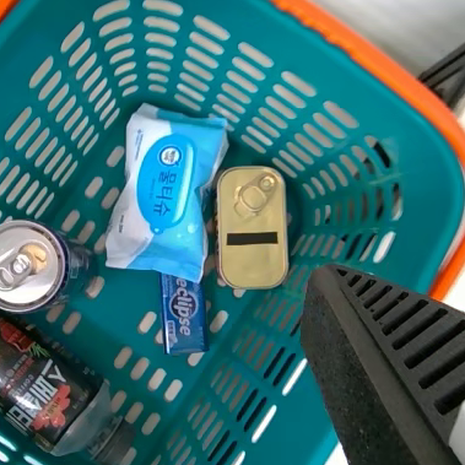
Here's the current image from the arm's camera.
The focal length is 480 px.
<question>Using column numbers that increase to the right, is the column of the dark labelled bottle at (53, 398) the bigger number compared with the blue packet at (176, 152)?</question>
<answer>No</answer>
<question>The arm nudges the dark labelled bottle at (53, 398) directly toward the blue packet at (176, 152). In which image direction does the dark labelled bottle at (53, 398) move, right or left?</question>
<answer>Right</answer>
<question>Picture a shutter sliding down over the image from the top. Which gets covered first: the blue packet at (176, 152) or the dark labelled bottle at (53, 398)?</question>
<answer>The blue packet</answer>
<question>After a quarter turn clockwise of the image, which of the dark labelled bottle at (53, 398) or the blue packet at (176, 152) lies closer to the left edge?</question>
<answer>The dark labelled bottle</answer>
